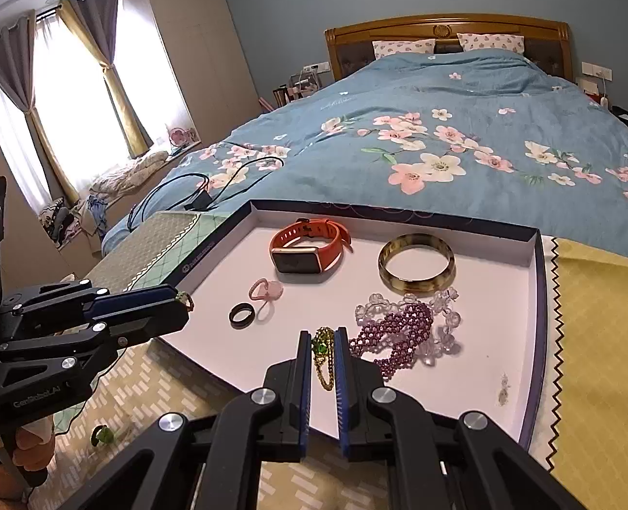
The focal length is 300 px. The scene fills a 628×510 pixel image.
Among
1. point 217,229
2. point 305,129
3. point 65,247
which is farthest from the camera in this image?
point 65,247

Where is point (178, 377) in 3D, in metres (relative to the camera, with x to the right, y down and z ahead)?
(-0.109, 0.096, 0.204)

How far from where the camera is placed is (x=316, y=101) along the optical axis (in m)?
1.305

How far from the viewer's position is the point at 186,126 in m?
2.237

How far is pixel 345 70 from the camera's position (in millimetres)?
1964

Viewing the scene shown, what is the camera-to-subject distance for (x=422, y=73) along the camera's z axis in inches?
51.46

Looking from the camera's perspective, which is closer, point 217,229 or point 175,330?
point 175,330

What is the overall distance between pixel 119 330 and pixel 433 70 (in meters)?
1.751

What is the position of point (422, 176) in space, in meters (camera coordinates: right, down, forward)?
(0.179, -0.132, 0.459)

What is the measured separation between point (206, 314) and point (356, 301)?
133 millimetres

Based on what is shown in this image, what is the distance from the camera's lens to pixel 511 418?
0.119 m

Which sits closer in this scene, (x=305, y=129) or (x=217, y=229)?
(x=217, y=229)

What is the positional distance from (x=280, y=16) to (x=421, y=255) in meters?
2.710

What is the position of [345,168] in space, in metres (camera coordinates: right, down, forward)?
(0.056, -0.155, 0.519)

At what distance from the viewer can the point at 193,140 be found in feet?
7.568

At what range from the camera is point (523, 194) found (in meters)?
0.380

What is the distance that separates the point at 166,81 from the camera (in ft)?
6.449

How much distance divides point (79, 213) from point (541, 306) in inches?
90.43

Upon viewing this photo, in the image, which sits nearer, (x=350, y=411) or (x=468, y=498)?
(x=468, y=498)

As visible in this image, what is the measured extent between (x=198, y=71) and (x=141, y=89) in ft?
1.706

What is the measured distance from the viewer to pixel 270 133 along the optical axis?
1094mm

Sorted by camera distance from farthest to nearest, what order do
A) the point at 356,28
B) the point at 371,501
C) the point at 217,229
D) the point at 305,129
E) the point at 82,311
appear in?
the point at 356,28 → the point at 305,129 → the point at 217,229 → the point at 82,311 → the point at 371,501
